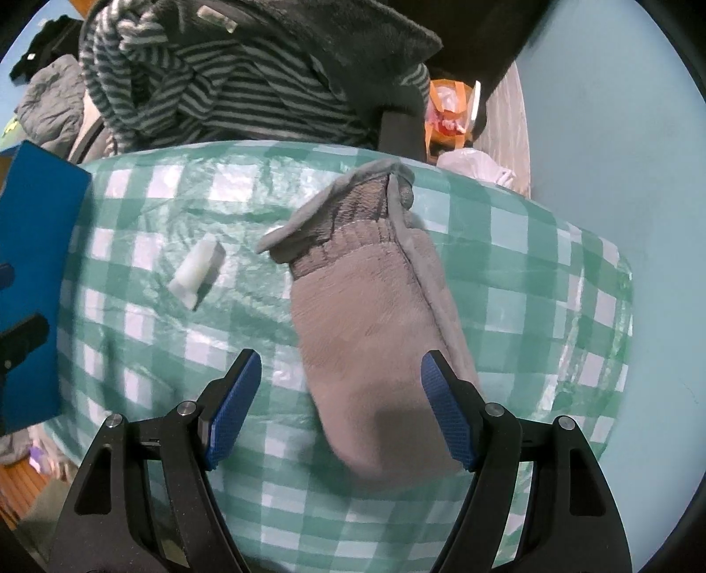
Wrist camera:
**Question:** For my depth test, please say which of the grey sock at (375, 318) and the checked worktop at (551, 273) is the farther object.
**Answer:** checked worktop

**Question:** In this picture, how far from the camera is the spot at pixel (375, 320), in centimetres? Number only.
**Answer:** 12.2

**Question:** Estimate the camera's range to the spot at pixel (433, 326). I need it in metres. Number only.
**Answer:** 0.129

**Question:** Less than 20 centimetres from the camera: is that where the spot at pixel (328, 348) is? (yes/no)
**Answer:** Yes.

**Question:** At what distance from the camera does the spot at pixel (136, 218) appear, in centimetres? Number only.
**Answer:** 18.1

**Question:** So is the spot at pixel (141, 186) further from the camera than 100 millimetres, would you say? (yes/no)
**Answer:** Yes.

